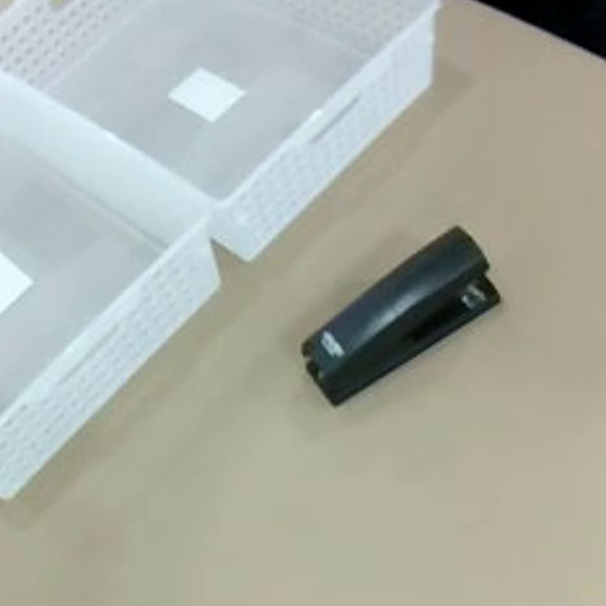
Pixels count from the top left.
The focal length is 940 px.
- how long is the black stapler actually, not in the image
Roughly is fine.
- approximately 5 inches
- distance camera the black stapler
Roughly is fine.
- approximately 19 inches
